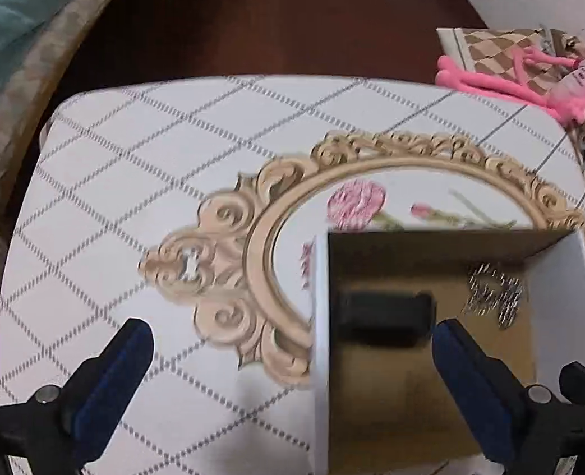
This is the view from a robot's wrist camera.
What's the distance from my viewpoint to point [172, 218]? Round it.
25 cm
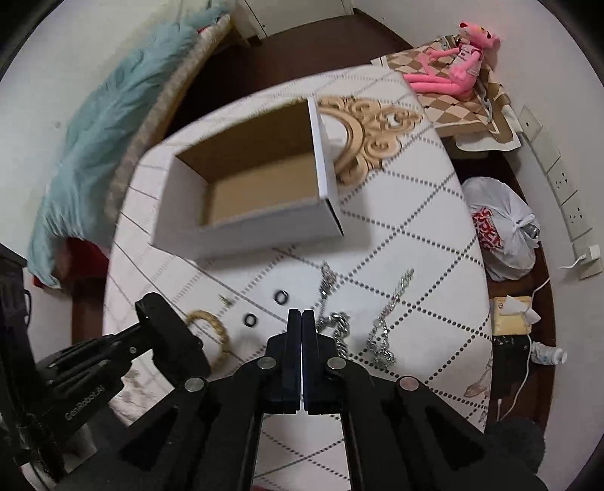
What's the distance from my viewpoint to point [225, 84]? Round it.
126 cm
